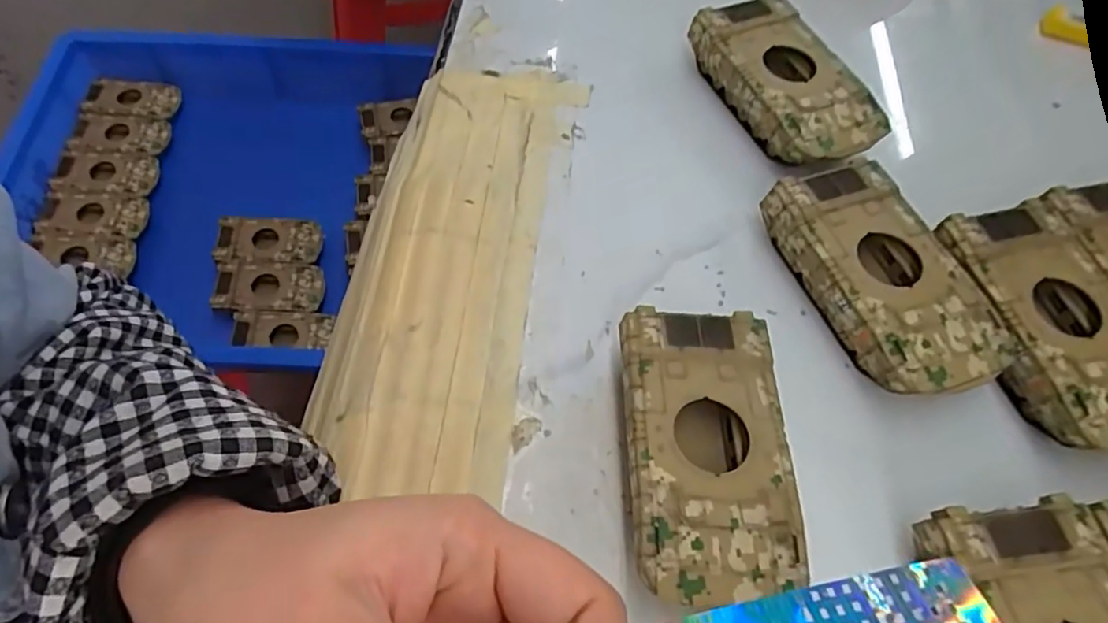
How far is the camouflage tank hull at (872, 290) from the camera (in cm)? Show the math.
Edges: (811, 175), (961, 390)
Actual size ≈ 10.4 cm
Size in pixels = sqrt((961 - 811)^2 + (390 - 175)^2) = 262 px
Focal length ≈ 610 px
Distance from the camera = focal length * actual size / size in pixels = 610 * 10.4 / 262 = 24.2 cm
